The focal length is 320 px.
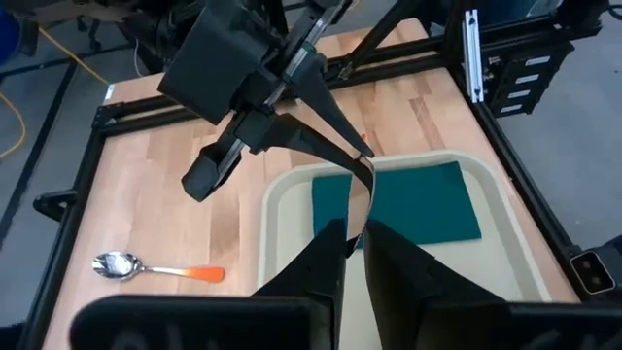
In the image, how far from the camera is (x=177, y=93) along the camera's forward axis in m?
0.148

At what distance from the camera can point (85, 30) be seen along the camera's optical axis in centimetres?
293.8

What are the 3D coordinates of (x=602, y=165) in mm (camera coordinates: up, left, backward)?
(50, -1203, -1299)

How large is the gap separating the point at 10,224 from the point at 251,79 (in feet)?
7.808

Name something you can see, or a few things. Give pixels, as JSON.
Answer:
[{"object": "blade", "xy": [366, 206]}]

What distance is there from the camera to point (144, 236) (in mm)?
520

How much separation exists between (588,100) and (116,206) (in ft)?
6.397

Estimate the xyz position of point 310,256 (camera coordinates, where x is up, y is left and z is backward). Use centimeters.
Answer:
(-1.9, 0.1, -7.5)

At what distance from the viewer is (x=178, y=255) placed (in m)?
0.493

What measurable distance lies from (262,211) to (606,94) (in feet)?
6.029

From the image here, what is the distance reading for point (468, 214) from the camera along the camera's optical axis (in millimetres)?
448

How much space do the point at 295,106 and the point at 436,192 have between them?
1.036 ft

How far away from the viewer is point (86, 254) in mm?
518

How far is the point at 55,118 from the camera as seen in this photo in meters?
2.312

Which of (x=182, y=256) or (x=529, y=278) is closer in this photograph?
(x=529, y=278)

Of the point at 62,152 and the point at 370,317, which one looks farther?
the point at 62,152

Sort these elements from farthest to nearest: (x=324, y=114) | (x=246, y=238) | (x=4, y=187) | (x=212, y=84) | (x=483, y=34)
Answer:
(x=4, y=187), (x=483, y=34), (x=246, y=238), (x=324, y=114), (x=212, y=84)

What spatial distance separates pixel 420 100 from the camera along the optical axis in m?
0.585
